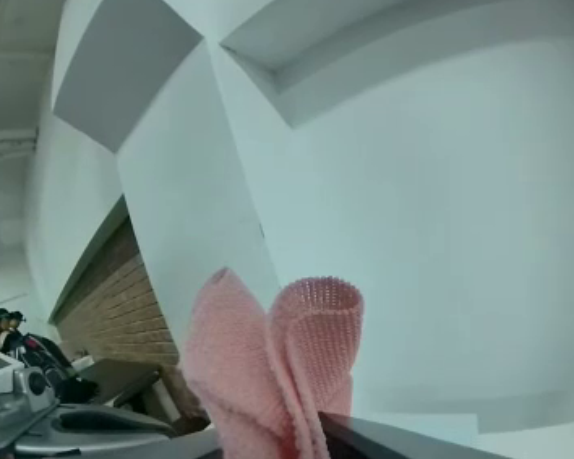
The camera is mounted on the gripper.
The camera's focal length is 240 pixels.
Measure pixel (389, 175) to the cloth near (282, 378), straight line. 16.7 in
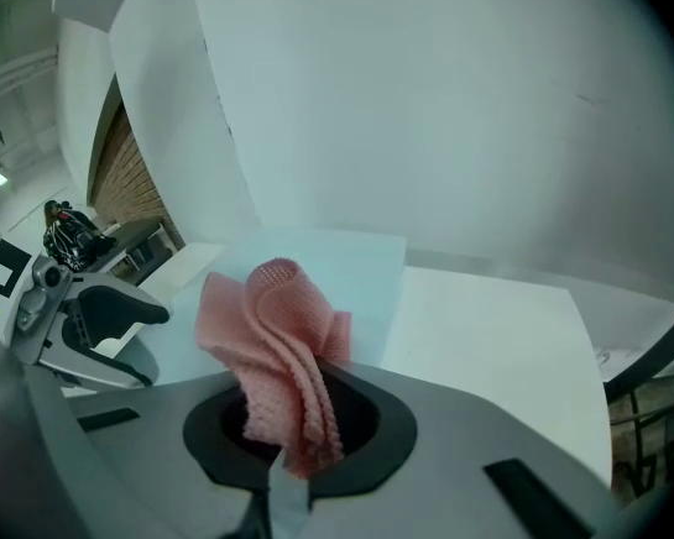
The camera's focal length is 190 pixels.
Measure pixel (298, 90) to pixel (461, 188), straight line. 10.0 in
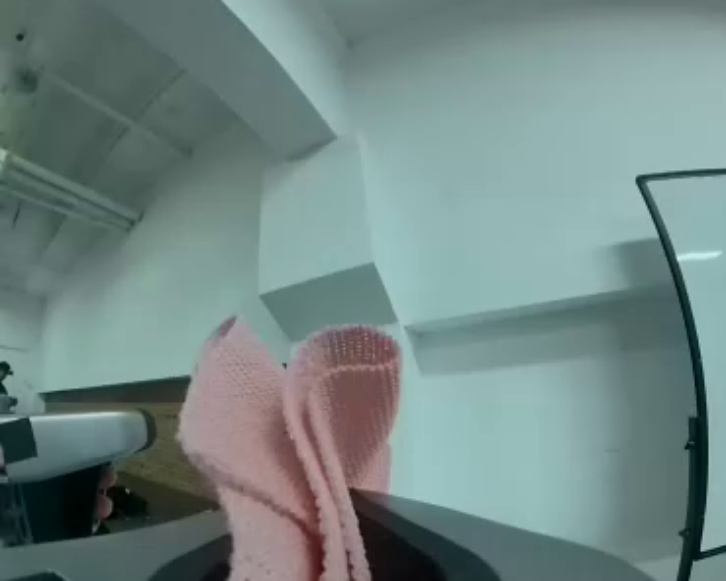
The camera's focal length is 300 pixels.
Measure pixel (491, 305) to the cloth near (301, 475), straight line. 31.3 in
